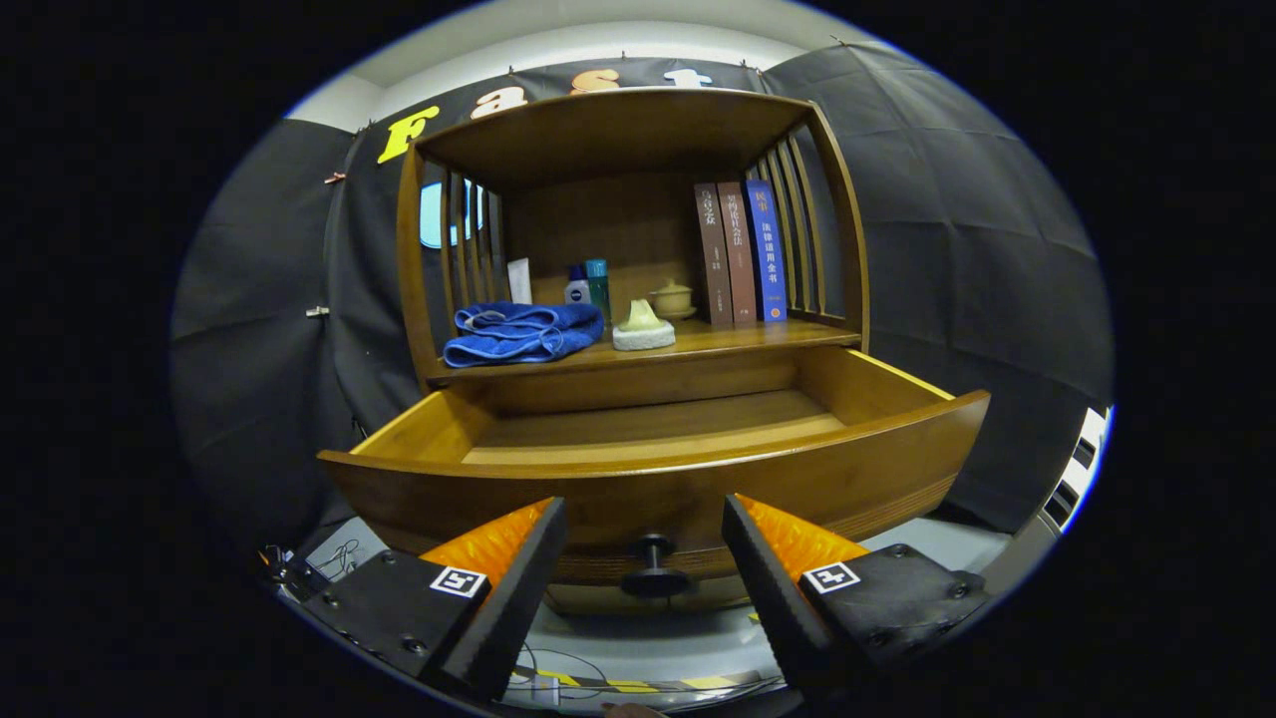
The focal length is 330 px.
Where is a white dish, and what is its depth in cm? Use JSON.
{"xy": [643, 326], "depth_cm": 36.6}
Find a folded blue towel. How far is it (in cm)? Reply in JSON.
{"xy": [520, 332], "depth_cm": 37.4}
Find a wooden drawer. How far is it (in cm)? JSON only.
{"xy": [658, 469], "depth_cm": 13.6}
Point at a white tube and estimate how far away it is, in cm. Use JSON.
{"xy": [519, 280], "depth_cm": 56.8}
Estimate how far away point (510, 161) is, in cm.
39.6
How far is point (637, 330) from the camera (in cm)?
36.7
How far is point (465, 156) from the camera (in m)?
0.32
